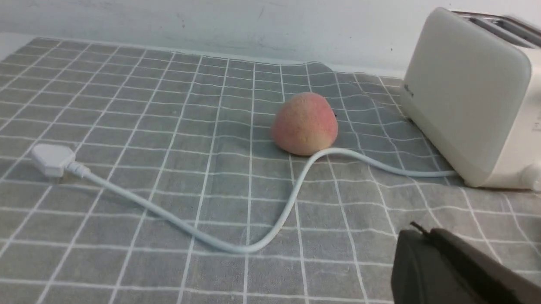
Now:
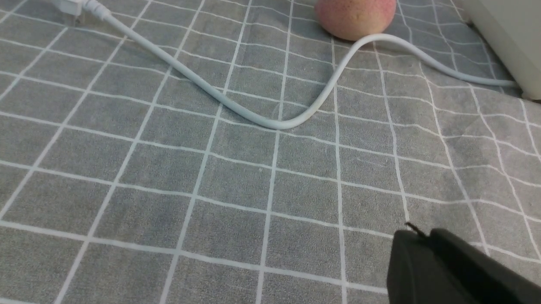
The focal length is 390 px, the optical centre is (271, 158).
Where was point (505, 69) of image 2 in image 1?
[445, 160]
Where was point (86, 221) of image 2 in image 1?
out of view
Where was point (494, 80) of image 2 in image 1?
[438, 172]
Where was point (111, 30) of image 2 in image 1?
[91, 183]
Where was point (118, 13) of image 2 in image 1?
[96, 164]
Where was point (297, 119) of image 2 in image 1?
[263, 241]
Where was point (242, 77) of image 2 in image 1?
[211, 206]
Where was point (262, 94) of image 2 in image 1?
[230, 220]
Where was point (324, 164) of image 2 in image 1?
[292, 282]
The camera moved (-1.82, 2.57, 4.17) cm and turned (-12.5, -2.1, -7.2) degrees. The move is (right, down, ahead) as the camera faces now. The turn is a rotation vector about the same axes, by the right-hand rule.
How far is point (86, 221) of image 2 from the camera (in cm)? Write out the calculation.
In image 1: out of view, so can't triangulate
Depth ≈ 19.5 cm
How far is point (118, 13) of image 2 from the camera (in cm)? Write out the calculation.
In image 1: (96, 164)
Lens distortion: small
With the camera's turn undone = (96, 164) rotated by (12.5, 2.1, 7.2) degrees = (115, 57)
Disparity in y = 57 - 13 = 44 px
Pixels from centre = 57 - 158 = -101 px
Depth = (focal length * move down - pixels from centre * move ahead) / disparity = (390 * 2.57 - (-101) * 4.17) / 44 = (1002.3 - (-421.17)) / 44 = 1423.47 / 44 = 32.4 cm
